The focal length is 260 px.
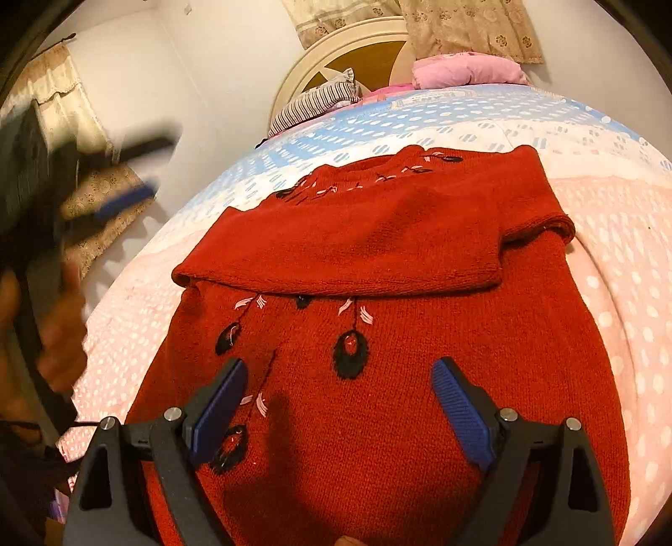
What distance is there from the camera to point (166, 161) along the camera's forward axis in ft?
4.696

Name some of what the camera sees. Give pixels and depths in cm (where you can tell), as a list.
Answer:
- round cream headboard (348, 45)
- red knitted sweater (378, 378): 11.5 cm
- pink dotted cover (630, 294)
- pink pillow (466, 69)
- striped pillow (315, 100): 123.4 cm

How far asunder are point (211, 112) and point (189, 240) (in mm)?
2084

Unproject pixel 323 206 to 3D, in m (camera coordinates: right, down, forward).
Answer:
(-0.015, -0.082, 0.250)

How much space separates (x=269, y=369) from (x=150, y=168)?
197.8 cm

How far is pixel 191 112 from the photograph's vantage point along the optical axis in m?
1.531

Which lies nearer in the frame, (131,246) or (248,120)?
(131,246)

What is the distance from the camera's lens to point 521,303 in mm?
107

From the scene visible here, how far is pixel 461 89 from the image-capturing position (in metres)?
0.690

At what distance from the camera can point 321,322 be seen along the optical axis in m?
0.154

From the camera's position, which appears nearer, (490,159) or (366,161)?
(490,159)

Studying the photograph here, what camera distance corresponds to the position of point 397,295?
0.146 meters

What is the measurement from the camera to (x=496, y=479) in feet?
0.134

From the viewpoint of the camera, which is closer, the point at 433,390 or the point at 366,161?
the point at 433,390

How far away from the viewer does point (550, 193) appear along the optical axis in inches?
5.27

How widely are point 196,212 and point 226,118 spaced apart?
1.758m

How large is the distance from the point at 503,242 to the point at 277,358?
155mm

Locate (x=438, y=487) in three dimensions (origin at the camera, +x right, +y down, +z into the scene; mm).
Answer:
(38, 75, 71)
